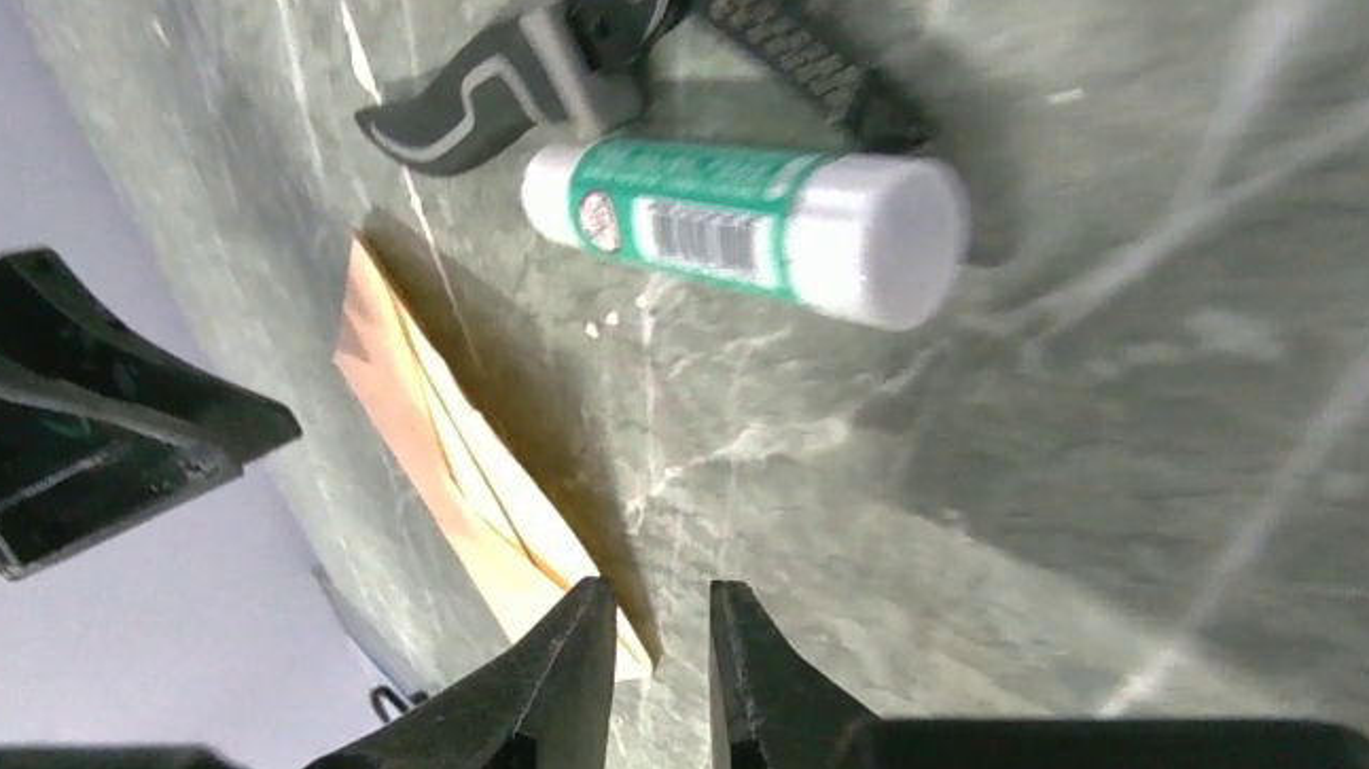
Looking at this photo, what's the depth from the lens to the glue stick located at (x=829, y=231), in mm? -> 106
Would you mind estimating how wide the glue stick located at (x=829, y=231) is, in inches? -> 0.7
